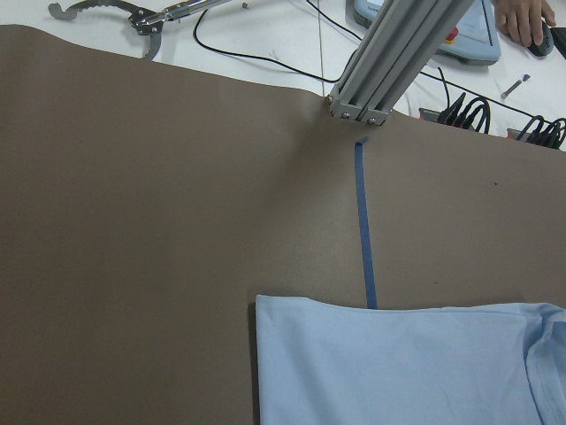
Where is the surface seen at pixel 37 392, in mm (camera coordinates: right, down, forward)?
(-169, 122, 281)

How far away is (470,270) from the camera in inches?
17.08

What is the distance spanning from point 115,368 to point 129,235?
0.107 m

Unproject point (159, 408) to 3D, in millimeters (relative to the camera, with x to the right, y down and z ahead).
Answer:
(-90, 140, 297)

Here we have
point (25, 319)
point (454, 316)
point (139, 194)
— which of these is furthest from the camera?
point (454, 316)

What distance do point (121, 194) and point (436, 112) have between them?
1.681 feet

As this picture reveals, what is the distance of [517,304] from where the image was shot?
430mm

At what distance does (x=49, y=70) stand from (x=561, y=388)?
586 mm

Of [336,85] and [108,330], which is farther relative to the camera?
[336,85]

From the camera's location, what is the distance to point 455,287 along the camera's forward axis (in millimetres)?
419

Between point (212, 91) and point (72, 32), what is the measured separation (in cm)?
26.4

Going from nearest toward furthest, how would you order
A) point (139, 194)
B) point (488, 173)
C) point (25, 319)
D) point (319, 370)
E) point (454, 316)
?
point (25, 319), point (319, 370), point (139, 194), point (454, 316), point (488, 173)

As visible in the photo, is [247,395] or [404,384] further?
[404,384]

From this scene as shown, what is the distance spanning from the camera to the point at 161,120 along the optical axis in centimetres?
40.7

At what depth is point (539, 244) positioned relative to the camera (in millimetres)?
480

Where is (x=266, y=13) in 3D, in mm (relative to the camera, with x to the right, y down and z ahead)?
(-28, -336, 688)

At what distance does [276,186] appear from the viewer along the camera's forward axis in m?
0.412

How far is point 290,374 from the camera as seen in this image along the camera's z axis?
0.333m

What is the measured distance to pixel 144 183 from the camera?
37.3cm

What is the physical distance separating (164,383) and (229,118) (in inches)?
10.33

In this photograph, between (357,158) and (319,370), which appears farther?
(357,158)

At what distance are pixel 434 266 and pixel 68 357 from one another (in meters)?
0.339

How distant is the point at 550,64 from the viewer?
0.864 metres
